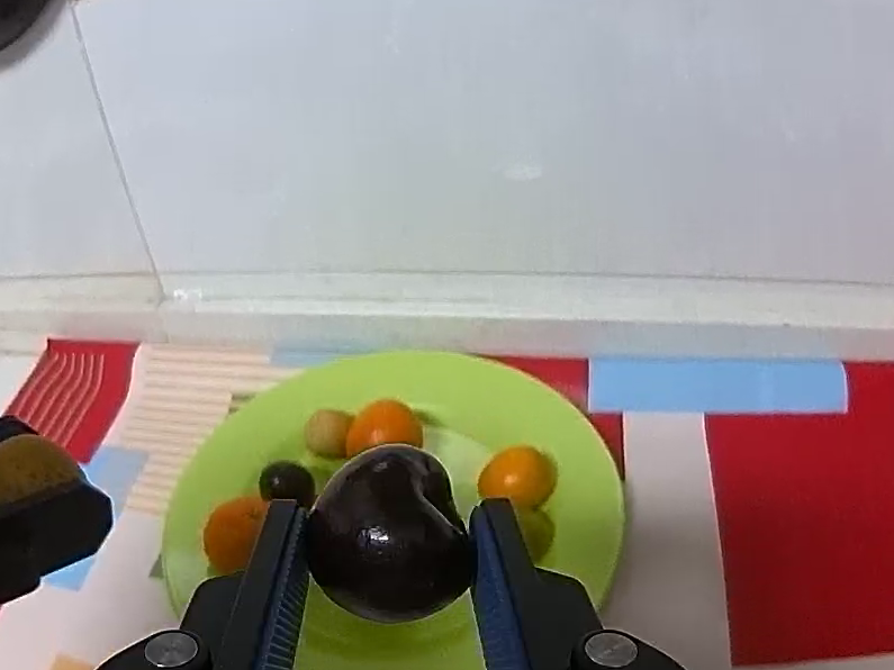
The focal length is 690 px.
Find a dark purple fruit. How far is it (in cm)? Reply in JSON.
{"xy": [393, 533], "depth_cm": 10.4}
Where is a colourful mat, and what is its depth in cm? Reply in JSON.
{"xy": [874, 516], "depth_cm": 27.5}
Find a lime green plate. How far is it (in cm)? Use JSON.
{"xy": [581, 460], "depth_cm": 32.1}
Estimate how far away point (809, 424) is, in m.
0.327
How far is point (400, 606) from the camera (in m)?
0.104
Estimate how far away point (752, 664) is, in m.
0.237
